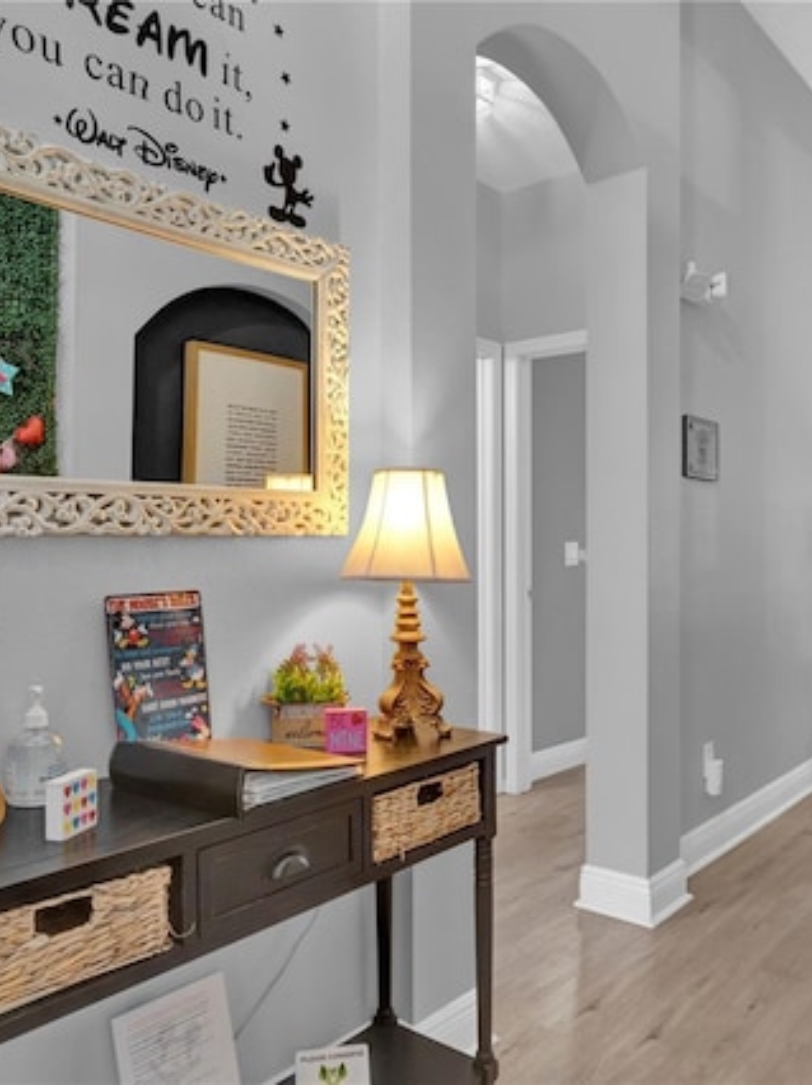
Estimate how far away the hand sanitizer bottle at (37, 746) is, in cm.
139.7
